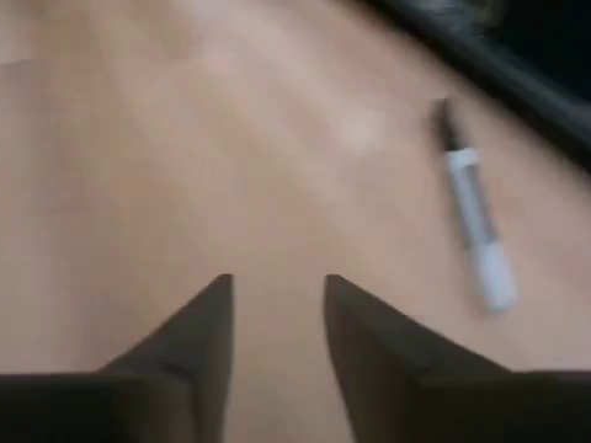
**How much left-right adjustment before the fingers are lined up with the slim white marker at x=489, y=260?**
Around 4.1 inches right.

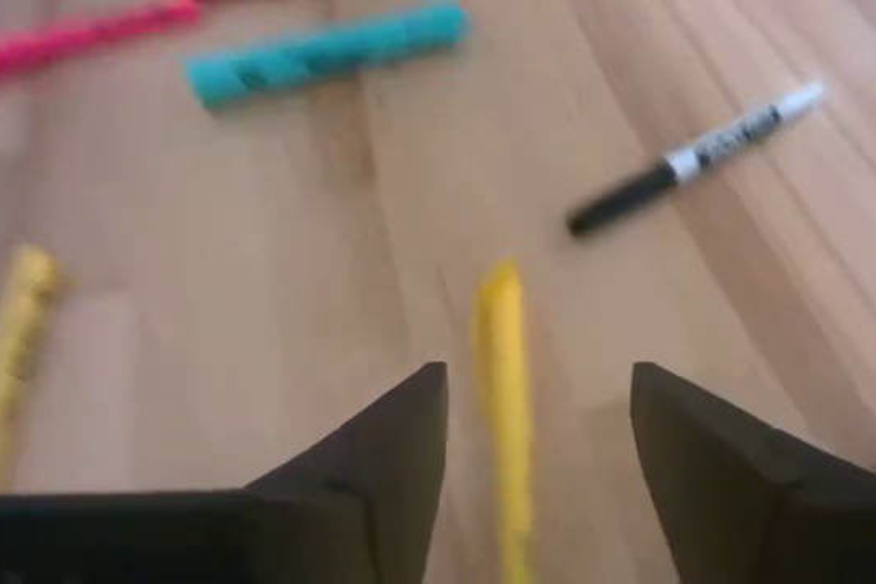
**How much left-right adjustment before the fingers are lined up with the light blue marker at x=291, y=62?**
Around 3.8 inches left.

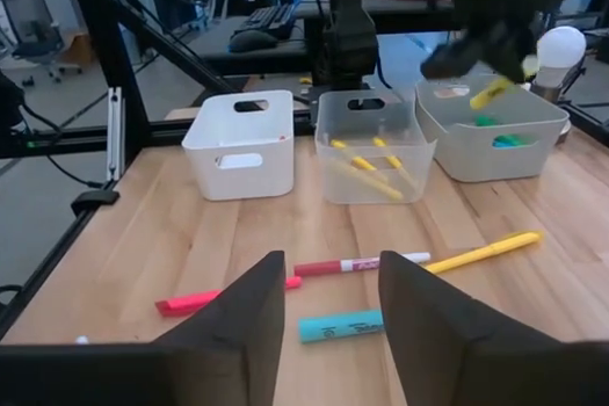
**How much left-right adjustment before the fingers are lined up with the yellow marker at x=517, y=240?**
Around 8.2 inches right.

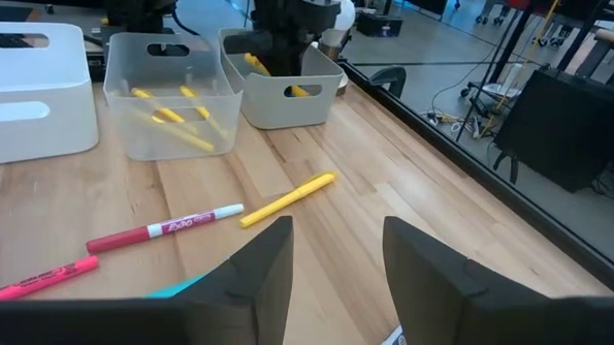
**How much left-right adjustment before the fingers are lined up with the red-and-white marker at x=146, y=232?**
Around 6.0 inches left.

